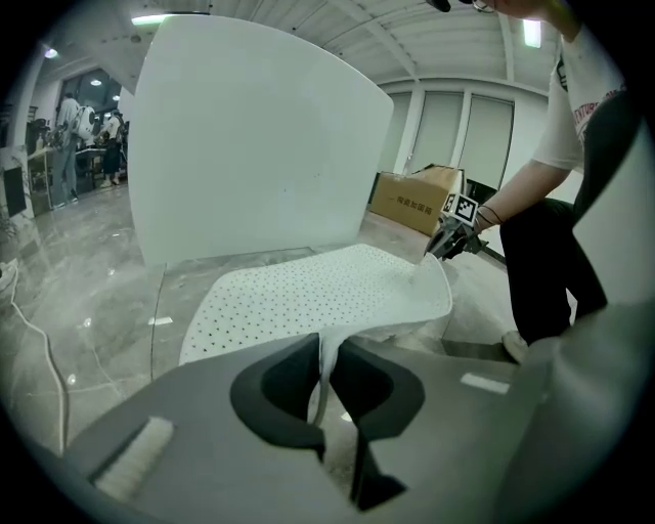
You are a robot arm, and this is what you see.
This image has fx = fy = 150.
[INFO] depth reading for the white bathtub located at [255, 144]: 0.9 feet.
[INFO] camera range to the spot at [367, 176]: 1.6 feet.
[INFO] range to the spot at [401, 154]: 8.2 feet.
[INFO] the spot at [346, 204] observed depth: 1.7 feet.
